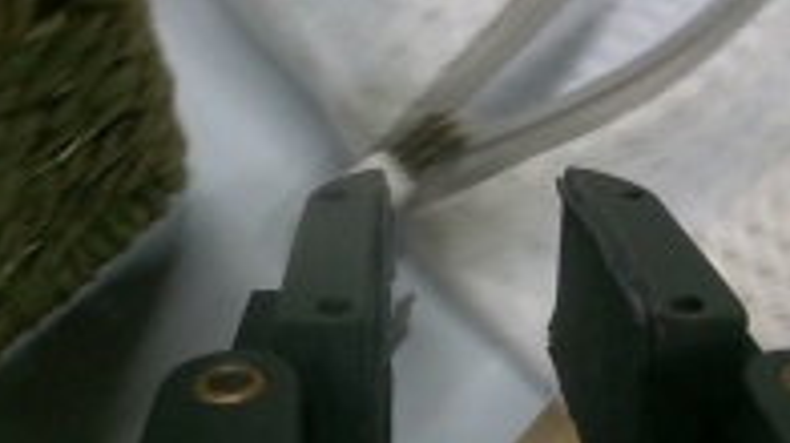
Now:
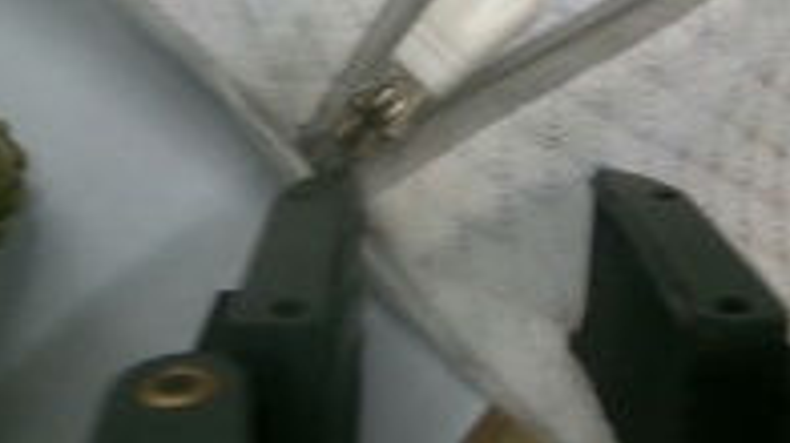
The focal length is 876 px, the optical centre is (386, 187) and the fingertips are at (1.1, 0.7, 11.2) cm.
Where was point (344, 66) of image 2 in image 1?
[423, 94]
